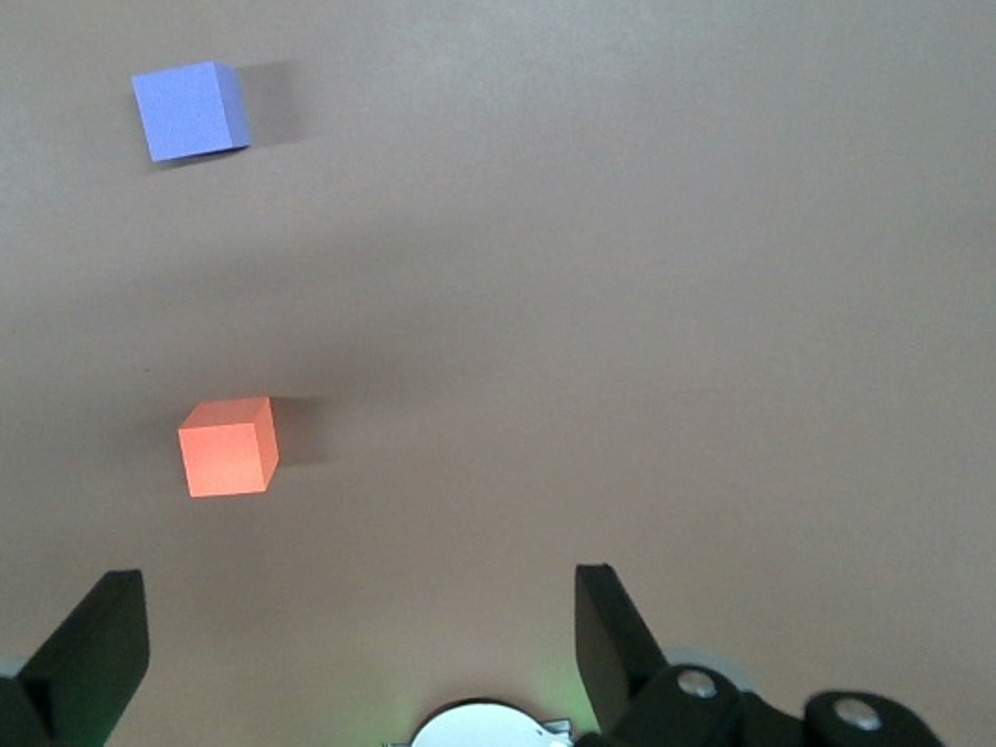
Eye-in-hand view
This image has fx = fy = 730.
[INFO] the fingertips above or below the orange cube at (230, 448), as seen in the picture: below
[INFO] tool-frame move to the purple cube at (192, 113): left by 13.7 cm, up by 15.9 cm, forward by 36.8 cm
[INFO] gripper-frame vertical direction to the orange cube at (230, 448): down
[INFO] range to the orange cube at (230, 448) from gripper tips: 43.8 cm
